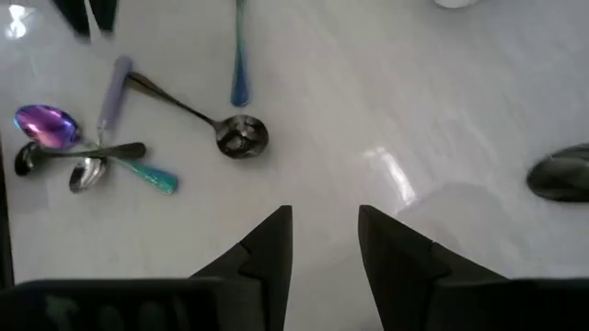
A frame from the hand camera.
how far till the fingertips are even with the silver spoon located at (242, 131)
0.160 m
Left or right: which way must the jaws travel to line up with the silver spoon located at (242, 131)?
Left
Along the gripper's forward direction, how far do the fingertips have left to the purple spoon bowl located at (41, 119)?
0.216 m
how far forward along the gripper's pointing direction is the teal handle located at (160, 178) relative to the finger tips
0.175 m
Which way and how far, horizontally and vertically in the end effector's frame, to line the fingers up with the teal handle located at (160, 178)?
0.147 m to the left / 0.058 m down
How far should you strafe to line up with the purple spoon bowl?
0.284 m to the left
